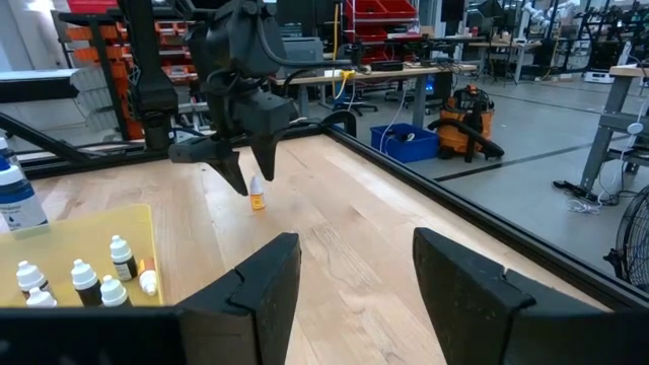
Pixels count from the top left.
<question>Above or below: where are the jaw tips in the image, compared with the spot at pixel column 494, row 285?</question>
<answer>above</answer>
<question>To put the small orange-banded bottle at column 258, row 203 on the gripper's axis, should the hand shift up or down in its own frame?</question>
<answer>down</answer>
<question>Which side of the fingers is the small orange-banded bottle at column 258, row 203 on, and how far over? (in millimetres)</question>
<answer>left by 107</answer>
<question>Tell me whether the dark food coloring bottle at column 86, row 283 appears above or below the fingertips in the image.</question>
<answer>below</answer>
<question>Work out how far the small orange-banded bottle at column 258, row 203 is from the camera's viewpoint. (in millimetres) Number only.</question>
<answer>467</answer>
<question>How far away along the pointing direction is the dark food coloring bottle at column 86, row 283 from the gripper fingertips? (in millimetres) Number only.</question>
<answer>143</answer>
